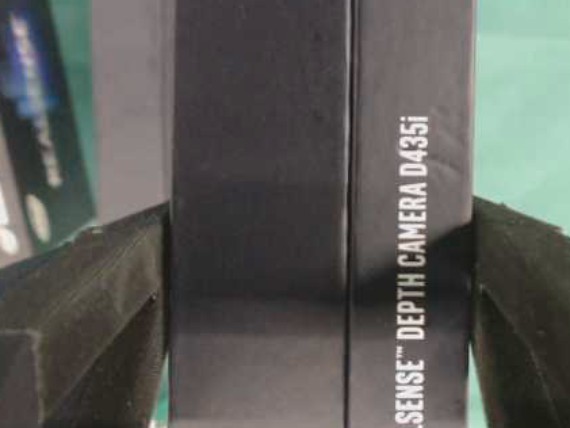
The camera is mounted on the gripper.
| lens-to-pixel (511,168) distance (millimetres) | 459 |
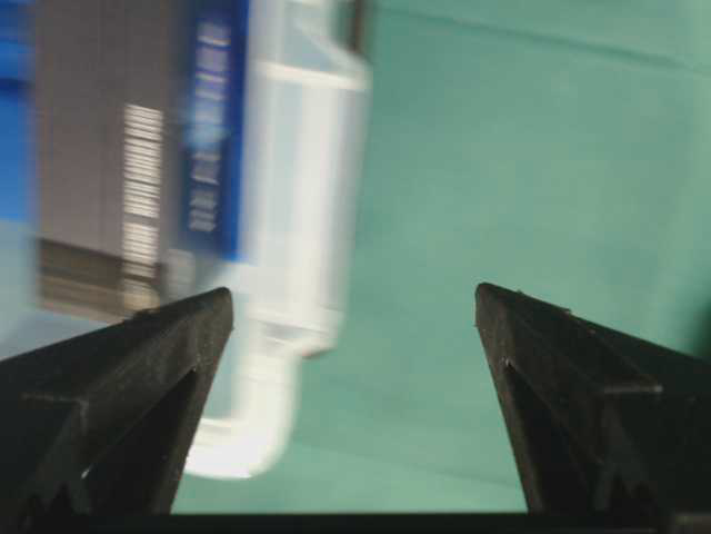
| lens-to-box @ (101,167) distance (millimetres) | 254 |
